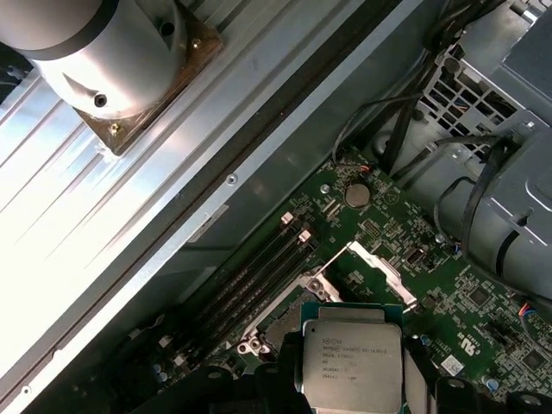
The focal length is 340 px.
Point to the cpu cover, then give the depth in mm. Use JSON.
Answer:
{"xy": [386, 275], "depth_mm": 276}

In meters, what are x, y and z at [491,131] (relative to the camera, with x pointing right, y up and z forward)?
(0.153, 0.058, 0.239)

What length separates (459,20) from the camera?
209mm

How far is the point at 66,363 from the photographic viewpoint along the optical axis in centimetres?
15.7

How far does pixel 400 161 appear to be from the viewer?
299 millimetres

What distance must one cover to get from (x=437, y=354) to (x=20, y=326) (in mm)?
400

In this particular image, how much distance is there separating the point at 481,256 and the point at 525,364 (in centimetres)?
8.4

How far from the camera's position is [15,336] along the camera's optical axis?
1.146ft

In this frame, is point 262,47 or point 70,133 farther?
point 70,133

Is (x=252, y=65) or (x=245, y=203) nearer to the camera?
(x=245, y=203)

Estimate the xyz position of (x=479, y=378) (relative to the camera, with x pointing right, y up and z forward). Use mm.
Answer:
(157, -127, 259)

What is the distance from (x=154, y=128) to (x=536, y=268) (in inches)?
14.09

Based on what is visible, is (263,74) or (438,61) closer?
(438,61)

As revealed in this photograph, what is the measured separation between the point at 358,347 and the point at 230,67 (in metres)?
0.282

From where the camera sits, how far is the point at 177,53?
12.59 inches

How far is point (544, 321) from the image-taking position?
0.841 ft

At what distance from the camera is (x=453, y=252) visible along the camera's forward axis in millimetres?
268

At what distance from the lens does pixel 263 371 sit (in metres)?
0.113
